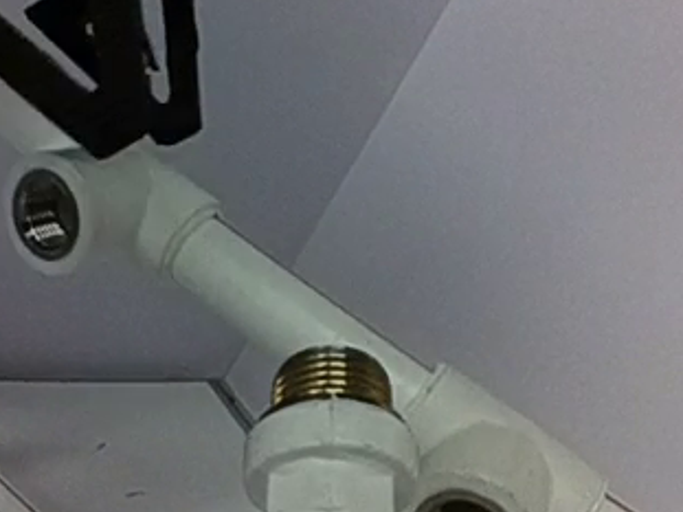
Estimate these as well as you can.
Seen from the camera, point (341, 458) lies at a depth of 11 centimeters.
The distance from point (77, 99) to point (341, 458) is 11 centimeters.
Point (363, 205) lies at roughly 83 centimeters from the camera.
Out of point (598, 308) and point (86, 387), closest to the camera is point (598, 308).
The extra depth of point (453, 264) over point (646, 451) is 14 centimeters.
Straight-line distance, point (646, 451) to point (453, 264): 27 centimeters.
